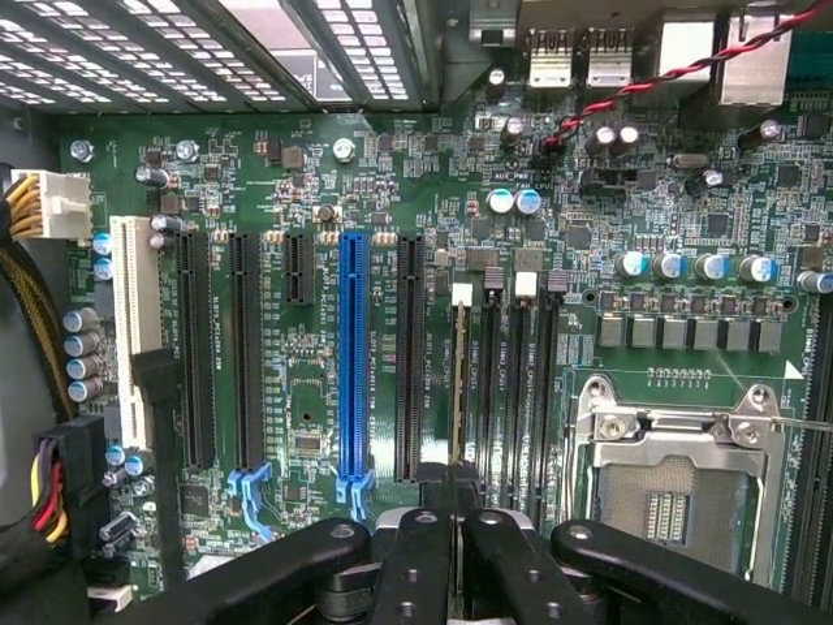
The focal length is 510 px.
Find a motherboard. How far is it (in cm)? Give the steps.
Pixel: (388, 298)
Edges: (78, 346), (817, 337)
Size in the image = √((817 - 78)² + (346 - 337)²) = 739 px
Real size ≈ 26.6 cm
Distance = focal length · real size / size in the image = 510 · 26.6 / 739 = 18.4 cm
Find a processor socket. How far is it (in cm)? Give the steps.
Pixel: (686, 478)
Edges: (568, 458), (779, 487)
Size in the image = √((779 - 568)² + (487 - 458)²) = 213 px
Real size ≈ 7.5 cm
Distance = focal length · real size / size in the image = 510 · 7.5 / 213 = 18.0 cm
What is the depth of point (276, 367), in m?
0.193
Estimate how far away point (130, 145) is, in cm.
18.7
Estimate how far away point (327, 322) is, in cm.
18.9
